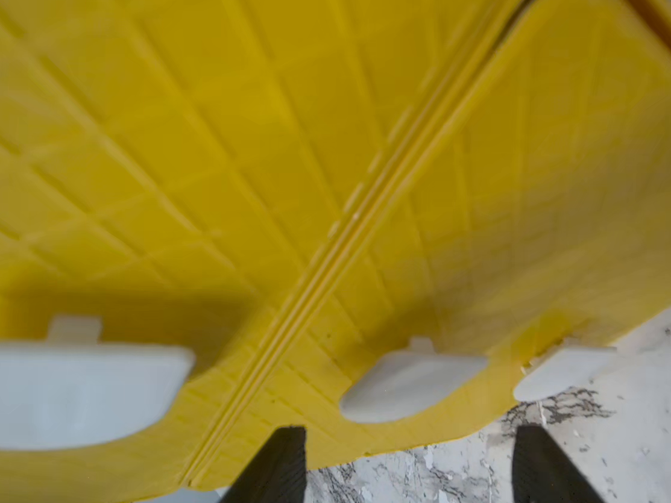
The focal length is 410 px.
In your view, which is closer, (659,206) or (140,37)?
(140,37)

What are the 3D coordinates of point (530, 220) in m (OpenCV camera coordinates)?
(0.040, -0.006, 0.077)

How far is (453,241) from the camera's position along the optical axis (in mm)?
77

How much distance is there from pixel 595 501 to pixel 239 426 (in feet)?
0.304

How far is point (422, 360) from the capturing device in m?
0.097

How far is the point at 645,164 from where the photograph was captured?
0.070 meters

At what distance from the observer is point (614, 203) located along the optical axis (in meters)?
0.078

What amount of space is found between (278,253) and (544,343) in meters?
0.118

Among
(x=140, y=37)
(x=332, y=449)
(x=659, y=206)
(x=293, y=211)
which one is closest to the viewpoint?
(x=140, y=37)

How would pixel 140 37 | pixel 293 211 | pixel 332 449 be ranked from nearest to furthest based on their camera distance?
1. pixel 140 37
2. pixel 293 211
3. pixel 332 449

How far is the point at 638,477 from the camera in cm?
15.1

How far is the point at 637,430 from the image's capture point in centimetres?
15.2

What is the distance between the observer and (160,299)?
7.3 cm

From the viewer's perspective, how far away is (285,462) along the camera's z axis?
8.7 centimetres

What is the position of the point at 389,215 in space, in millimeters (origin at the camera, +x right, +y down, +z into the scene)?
(10, -6, 68)

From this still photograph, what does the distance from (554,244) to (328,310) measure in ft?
0.172

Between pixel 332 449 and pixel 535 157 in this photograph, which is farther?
pixel 332 449

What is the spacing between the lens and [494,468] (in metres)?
0.214

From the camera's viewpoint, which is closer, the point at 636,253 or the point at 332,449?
the point at 636,253

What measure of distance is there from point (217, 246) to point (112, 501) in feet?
0.402

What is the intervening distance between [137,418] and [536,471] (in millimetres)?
78

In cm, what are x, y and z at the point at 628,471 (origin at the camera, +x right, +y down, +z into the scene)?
(12.0, 8.4, 15.5)

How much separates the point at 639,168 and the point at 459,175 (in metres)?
0.041
